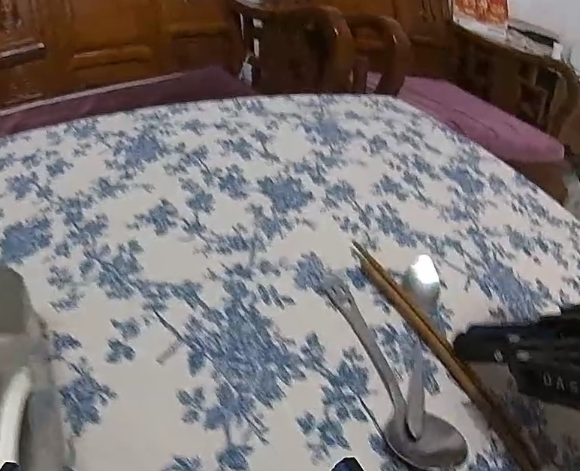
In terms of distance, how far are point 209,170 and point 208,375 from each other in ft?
0.838

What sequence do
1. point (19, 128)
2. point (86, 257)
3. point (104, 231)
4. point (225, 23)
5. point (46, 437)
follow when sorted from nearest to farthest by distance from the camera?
point (46, 437) → point (86, 257) → point (104, 231) → point (19, 128) → point (225, 23)

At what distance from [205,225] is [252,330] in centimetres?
11.9

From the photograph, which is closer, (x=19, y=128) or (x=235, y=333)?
(x=235, y=333)

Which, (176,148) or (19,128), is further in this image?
(19,128)

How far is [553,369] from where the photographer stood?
0.569 feet

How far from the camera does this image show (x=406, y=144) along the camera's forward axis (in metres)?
0.576

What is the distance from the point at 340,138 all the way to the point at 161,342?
38.0 centimetres

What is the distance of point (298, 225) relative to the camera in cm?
37.8

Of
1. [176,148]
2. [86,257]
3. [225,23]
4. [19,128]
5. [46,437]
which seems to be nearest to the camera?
[46,437]

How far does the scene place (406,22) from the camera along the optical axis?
1438 millimetres

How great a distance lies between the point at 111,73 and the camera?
1.107 meters

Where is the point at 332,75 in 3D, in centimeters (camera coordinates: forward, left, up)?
(79.7, -8.6, 28.8)

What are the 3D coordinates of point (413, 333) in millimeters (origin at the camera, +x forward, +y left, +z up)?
(288, -81, -59)

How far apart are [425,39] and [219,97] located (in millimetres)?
873

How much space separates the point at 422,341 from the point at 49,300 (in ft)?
0.808

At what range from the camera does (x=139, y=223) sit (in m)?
0.358

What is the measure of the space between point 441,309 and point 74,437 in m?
0.251

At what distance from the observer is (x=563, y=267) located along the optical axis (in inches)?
15.61

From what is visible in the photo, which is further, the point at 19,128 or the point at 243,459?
the point at 19,128

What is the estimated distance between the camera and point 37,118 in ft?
2.953

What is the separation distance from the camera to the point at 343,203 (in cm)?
41.9

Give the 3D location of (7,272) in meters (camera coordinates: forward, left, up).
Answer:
(0.216, 0.151, -0.014)
